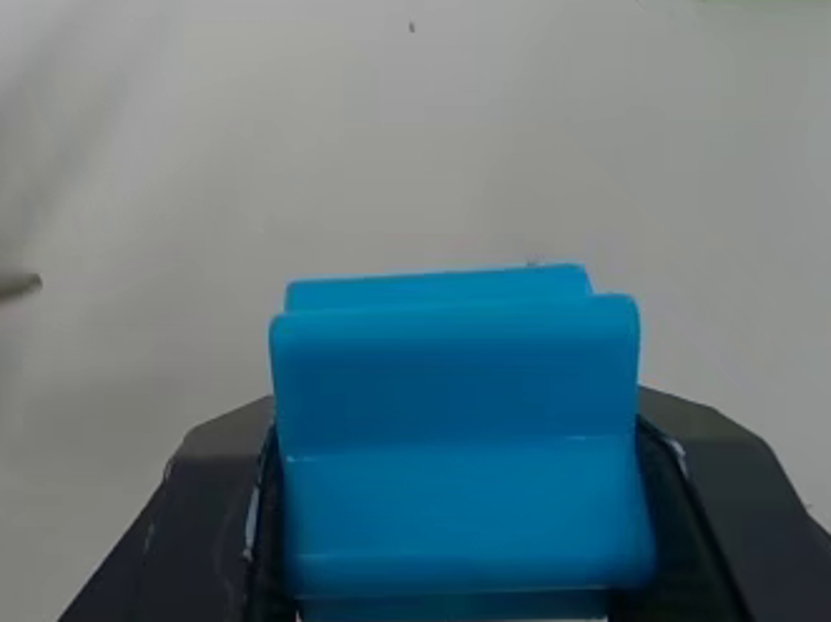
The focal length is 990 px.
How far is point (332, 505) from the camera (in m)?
0.079
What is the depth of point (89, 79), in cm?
25.3
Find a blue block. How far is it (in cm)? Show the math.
Pixel: (453, 405)
Endpoints: (285, 459), (631, 437)
Size in the image = √((631 - 285)² + (459 - 437)²) = 347 px
True size ≈ 2.8 cm
Distance = focal length · true size / size in the image = 990 · 2.8 / 347 = 8.0 cm
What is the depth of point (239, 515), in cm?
7.1
